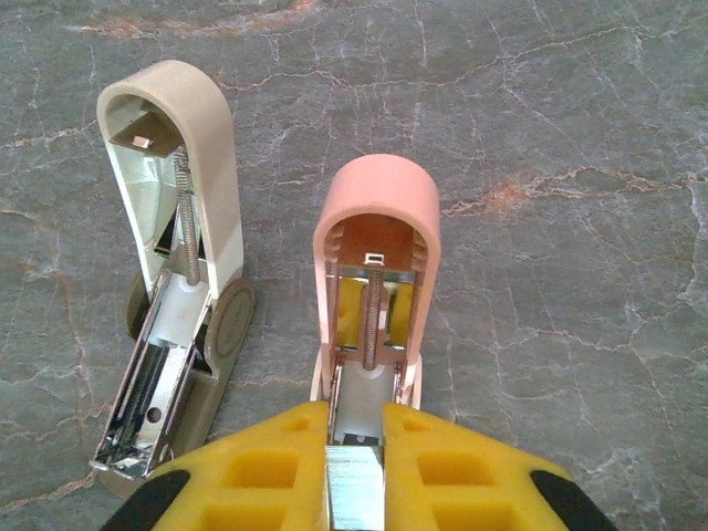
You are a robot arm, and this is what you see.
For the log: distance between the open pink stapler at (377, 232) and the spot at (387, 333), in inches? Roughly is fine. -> roughly 1 inch
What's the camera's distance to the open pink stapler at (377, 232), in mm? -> roughly 79 millimetres
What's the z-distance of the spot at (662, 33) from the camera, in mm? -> roughly 161 millimetres
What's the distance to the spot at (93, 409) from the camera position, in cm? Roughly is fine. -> roughly 13 centimetres
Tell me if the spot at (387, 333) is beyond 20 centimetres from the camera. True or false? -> false
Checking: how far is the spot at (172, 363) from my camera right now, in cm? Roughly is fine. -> roughly 12 centimetres
